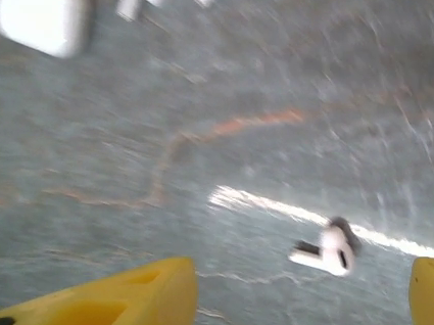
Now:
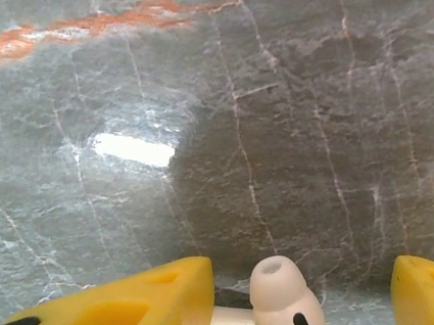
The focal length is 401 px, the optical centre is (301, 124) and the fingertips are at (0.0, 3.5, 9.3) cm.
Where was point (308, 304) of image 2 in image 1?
[347, 248]
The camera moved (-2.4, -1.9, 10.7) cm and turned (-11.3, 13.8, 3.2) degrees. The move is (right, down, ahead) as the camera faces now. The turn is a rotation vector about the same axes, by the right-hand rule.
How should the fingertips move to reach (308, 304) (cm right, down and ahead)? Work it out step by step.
In image 1: (347, 248)
Lens distortion: small
Corrected for the turn = (347, 248) rotated by (11.3, -13.8, -3.2) degrees = (254, 165)
Disparity in y = 165 - 304 = -139 px
Pixels from centre = 165 - 124 = 41 px
Depth = (focal length * move down - pixels from centre * move ahead) / disparity = (401 * (-1.9) - 41 * 10.7) / (-139) = (-761.9 - 438.7) / (-139) = -1200.6 / (-139) = 8.6 cm
Right of the camera = (x - centre x) * depth / focal length = (308 - 301) * 8.6 / 401 = 0.2 cm
Down from the camera = (y - centre y) * depth / focal length = (304 - 124) * 8.6 / 401 = 3.9 cm
From the fingertips = (right, down, depth) - fingertips = (0.2, 3.9, 8.6) - (0.0, 3.5, 9.3) = (0.2, 0.4, -0.7) cm
Between the fingers? yes
